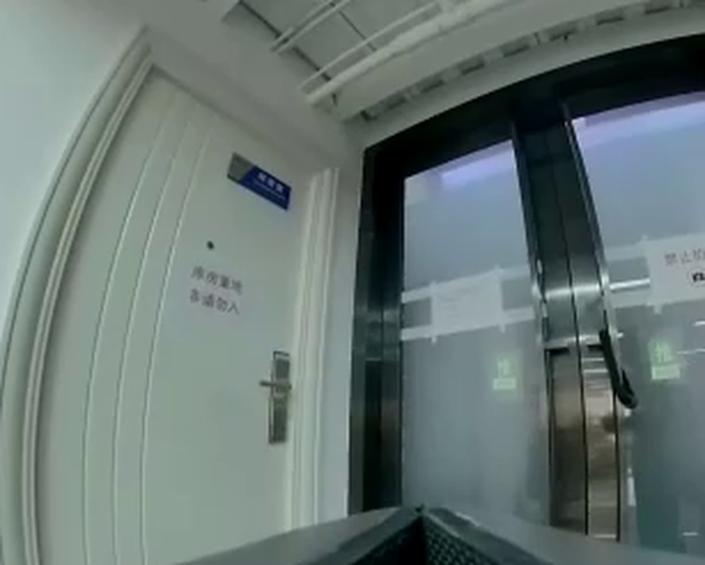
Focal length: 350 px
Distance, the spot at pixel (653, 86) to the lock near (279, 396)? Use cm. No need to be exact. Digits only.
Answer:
201
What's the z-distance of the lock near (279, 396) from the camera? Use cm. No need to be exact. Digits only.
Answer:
122
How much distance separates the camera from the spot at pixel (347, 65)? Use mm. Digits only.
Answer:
1609
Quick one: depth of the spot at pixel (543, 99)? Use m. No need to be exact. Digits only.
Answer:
1.37
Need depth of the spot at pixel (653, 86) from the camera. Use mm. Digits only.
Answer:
1085
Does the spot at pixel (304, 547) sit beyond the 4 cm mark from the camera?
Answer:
yes
